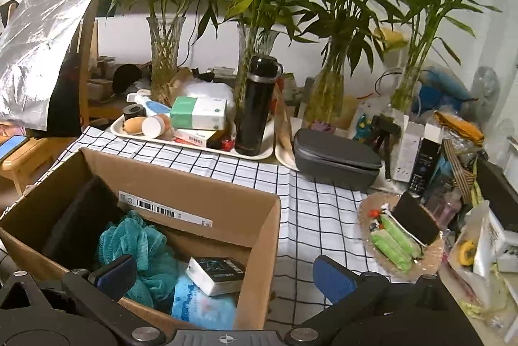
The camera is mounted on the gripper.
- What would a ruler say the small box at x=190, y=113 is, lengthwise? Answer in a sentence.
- The true length of the small box at x=190, y=113, not its pixel size, is 5.3 inches.
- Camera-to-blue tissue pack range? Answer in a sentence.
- The camera is separated from the blue tissue pack by 10.8 inches.
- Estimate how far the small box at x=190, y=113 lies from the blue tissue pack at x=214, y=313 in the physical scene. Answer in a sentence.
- The distance from the blue tissue pack at x=214, y=313 to the small box at x=190, y=113 is 19.1 inches.
